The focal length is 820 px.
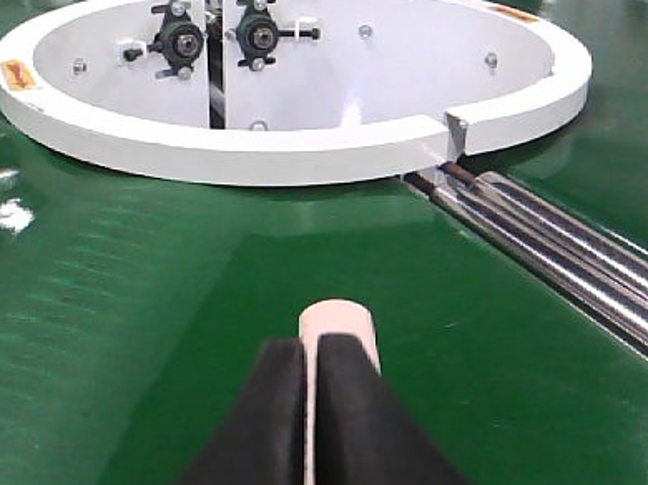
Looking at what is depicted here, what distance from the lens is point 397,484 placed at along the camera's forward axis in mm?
80

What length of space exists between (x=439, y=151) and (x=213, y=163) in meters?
0.19

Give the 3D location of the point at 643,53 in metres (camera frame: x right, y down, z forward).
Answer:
(0.406, -0.240, 1.045)

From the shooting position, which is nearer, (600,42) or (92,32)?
(92,32)

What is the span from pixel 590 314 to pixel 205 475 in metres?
0.49

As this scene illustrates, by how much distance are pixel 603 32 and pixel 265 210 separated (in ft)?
2.32

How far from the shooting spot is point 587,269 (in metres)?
0.58

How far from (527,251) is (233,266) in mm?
212

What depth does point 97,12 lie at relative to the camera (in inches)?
38.56

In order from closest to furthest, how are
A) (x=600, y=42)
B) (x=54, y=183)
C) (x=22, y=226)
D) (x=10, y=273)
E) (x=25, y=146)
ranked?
(x=10, y=273) → (x=22, y=226) → (x=54, y=183) → (x=25, y=146) → (x=600, y=42)

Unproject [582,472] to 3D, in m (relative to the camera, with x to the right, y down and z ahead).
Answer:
(0.126, 0.112, 0.414)

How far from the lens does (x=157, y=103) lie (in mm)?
1083

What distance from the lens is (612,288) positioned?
561 mm

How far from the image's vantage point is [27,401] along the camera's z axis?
1.448 feet

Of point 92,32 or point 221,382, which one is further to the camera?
point 92,32

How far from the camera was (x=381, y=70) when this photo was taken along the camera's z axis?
3.780ft

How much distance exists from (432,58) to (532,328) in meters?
0.67

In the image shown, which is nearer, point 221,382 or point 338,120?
point 221,382

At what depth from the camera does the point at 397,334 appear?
506 mm

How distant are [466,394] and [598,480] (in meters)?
0.08

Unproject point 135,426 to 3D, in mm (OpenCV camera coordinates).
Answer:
(-97, 94, 429)

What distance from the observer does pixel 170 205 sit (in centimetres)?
63.4

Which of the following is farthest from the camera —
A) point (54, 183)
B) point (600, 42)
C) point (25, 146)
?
point (600, 42)
